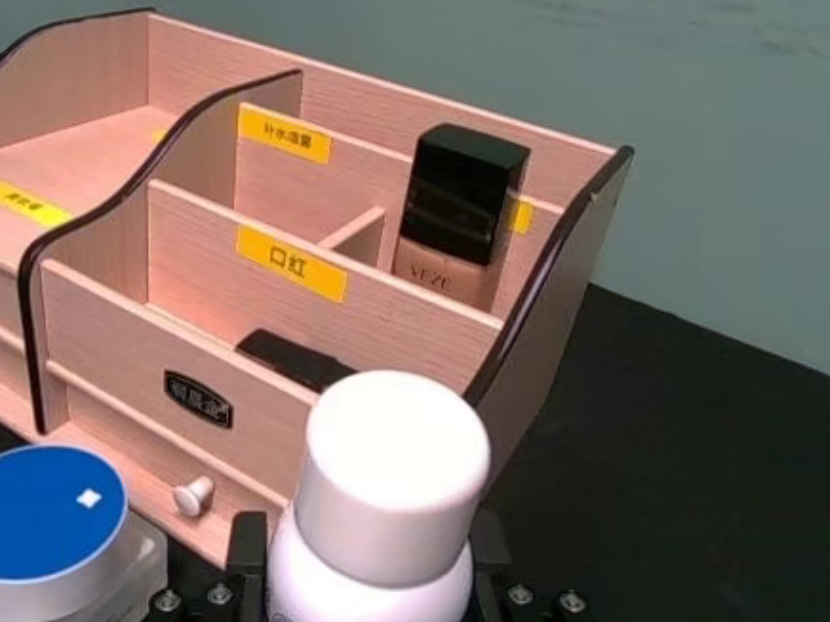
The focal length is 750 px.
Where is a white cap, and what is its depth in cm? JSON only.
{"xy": [400, 451], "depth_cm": 12.9}
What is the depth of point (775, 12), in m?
0.393
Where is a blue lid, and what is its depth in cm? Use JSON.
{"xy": [37, 510], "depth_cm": 22.3}
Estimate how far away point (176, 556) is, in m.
0.280
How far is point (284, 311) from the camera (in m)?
0.293
